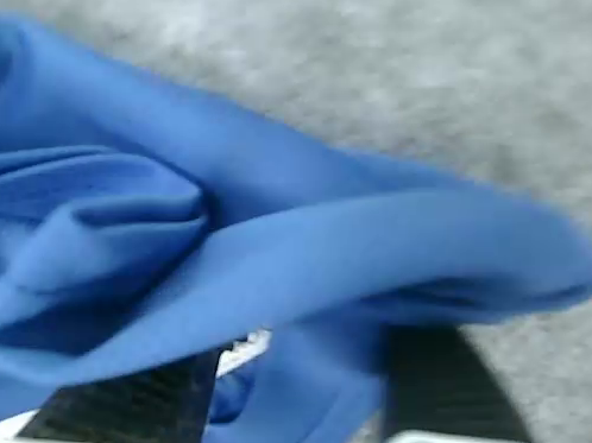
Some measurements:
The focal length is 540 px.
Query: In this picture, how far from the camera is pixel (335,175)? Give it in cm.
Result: approximately 10.1 cm
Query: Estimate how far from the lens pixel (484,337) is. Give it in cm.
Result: approximately 13.1 cm
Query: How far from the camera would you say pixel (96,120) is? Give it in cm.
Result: approximately 9.7 cm
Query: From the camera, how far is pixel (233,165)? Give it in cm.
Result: approximately 9.9 cm
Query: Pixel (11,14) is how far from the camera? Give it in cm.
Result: approximately 9.3 cm
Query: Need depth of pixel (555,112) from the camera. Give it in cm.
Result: approximately 10.4 cm
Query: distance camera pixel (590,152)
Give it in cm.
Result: approximately 10.8 cm
